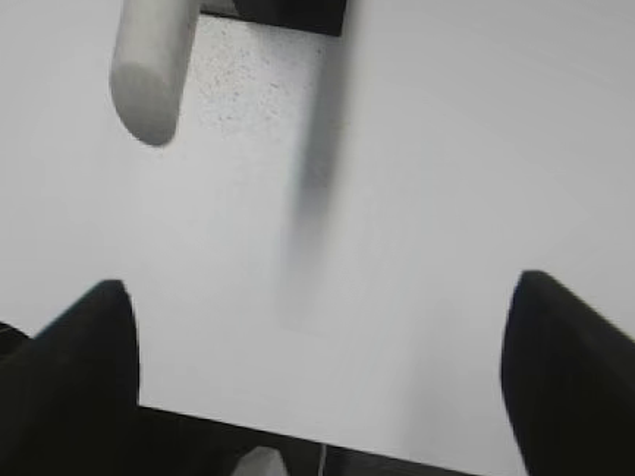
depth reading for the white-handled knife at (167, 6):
0.193 metres.
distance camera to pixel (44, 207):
0.344 metres.
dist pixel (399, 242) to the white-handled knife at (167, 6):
0.172 metres.
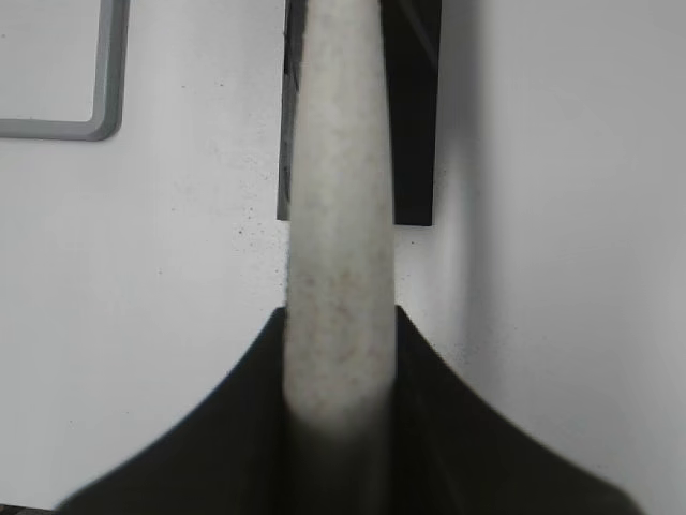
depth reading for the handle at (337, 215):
0.087 metres.
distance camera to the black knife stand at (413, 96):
0.260 metres.
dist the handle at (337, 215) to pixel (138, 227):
0.219 metres.
